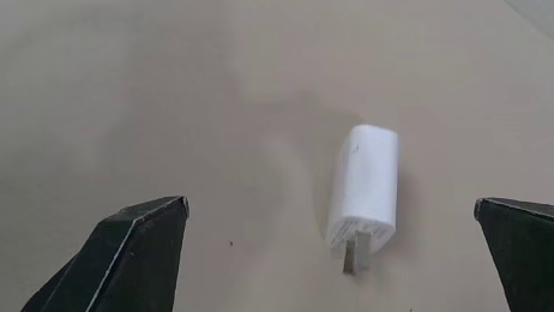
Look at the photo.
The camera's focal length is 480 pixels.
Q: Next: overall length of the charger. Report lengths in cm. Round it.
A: 7cm.
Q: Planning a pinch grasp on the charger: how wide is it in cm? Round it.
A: 3cm.
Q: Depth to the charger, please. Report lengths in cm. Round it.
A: 21cm.
